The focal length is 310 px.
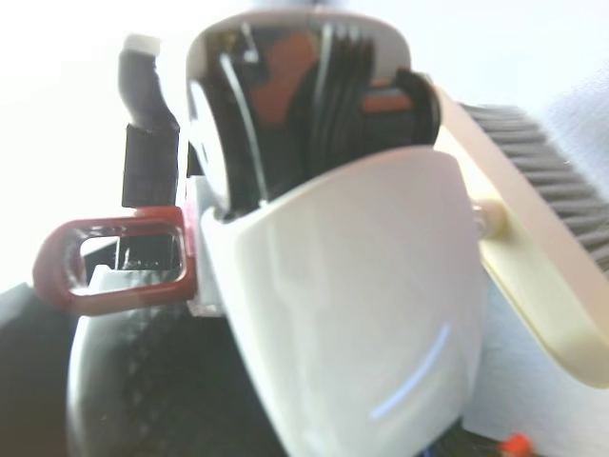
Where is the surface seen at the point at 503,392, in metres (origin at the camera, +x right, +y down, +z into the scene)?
(0.259, 0.193, 0.383)

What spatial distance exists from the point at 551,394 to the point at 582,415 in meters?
0.03

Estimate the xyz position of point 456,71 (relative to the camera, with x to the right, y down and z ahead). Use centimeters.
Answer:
(12.2, -14.0, 23.8)

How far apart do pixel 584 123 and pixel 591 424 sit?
28.6 cm

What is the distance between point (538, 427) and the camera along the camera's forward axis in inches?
13.68

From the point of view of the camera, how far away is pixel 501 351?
0.35m

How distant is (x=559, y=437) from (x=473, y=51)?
40.9 cm

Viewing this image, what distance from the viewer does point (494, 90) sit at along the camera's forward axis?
219mm

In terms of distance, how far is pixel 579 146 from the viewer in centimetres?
18.5

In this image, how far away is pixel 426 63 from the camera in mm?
259

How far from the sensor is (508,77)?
20.5 cm

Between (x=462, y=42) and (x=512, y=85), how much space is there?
5.2 centimetres

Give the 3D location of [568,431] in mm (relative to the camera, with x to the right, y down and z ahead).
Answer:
(282, 200, 304)

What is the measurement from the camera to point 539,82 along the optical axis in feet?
0.62

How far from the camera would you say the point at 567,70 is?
172 millimetres

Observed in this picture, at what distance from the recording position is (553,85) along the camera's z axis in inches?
7.20
